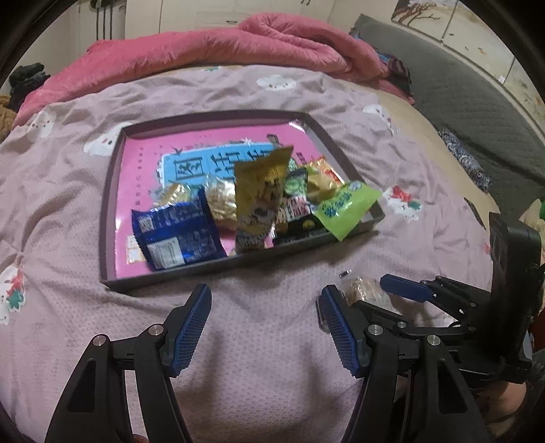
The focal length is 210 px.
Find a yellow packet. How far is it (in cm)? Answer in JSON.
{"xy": [260, 179], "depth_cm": 12.2}
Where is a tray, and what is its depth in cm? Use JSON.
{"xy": [139, 169], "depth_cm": 21.9}
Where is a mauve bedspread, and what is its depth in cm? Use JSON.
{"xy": [265, 376], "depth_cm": 14.4}
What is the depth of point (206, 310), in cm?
10.8
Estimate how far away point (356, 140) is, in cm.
32.6
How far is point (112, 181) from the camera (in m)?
0.185
